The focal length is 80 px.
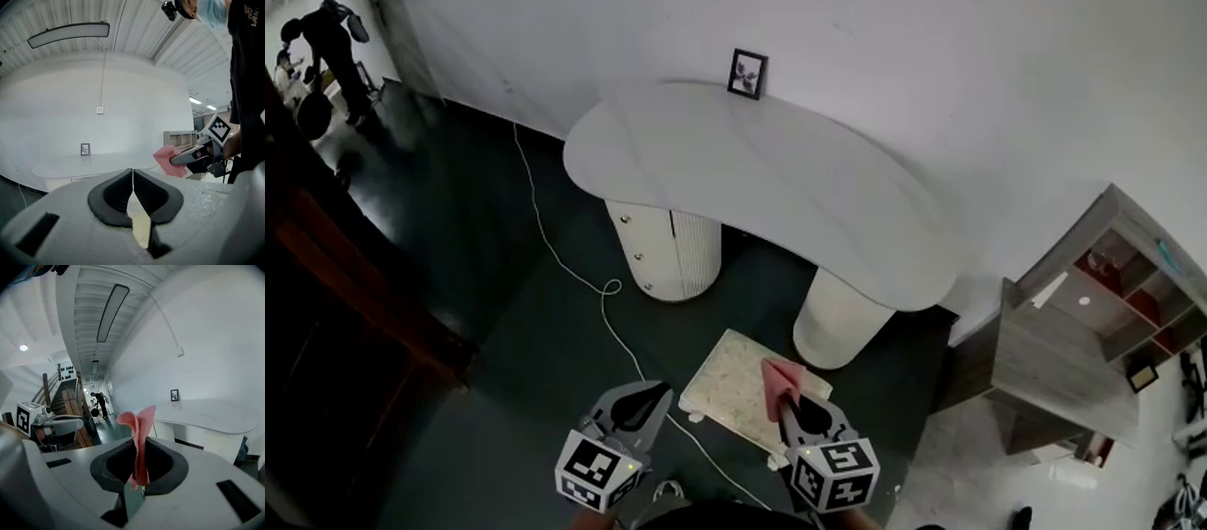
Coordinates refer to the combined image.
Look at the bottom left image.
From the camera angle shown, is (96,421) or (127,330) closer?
(127,330)

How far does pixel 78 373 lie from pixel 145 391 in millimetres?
2795

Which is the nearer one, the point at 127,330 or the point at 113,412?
the point at 127,330

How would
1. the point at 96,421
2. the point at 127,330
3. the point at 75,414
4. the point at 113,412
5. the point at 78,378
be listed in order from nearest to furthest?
the point at 75,414 → the point at 127,330 → the point at 78,378 → the point at 96,421 → the point at 113,412

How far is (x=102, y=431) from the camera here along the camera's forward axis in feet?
8.440

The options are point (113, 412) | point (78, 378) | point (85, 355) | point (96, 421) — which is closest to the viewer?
point (85, 355)

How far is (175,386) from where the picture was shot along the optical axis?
0.901 m

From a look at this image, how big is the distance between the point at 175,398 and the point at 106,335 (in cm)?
166.6

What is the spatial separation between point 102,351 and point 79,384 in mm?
1464

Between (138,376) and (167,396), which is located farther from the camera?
(138,376)

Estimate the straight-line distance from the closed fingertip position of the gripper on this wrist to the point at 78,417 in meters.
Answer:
0.173

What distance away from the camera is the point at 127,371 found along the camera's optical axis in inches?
74.26

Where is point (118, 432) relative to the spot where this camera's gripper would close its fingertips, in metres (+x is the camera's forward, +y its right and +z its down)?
(2.049, -0.416, 0.959)

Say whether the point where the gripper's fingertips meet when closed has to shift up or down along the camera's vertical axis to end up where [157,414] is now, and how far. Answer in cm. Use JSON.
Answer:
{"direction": "down", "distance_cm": 10.3}

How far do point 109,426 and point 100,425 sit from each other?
0.693 metres

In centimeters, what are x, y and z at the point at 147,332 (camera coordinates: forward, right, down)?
(102.6, 22.2, -105.1)

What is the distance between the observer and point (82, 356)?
223.6cm

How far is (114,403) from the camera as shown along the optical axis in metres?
3.859

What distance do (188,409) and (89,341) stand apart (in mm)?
2529

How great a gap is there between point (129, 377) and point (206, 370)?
156.5 centimetres

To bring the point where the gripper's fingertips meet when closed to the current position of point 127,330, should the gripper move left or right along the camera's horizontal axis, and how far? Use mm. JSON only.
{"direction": "left", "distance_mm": 164}

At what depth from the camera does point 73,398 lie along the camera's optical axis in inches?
39.04

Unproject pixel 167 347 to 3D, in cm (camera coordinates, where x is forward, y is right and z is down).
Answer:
(84.1, 43.7, -65.0)

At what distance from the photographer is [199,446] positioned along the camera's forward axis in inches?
28.50

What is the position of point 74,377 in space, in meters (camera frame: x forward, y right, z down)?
(5.827, -4.982, -1.677)

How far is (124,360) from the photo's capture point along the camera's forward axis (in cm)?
188.4

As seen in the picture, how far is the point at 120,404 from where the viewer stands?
9.858 feet
